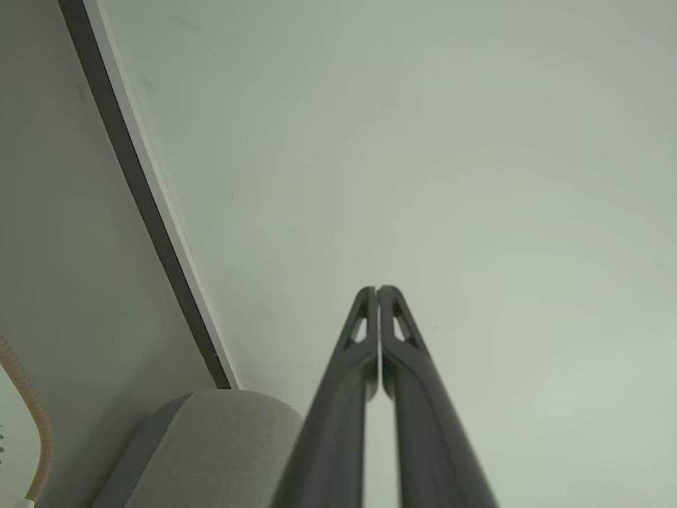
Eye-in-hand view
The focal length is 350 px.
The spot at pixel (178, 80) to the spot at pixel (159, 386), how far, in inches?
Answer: 24.1
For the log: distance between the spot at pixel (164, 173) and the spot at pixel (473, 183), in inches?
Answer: 22.5
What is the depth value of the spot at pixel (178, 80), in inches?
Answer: 23.0
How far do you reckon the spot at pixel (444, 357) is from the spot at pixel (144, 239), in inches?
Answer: 28.5
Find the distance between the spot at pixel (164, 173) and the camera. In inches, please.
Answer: 26.5
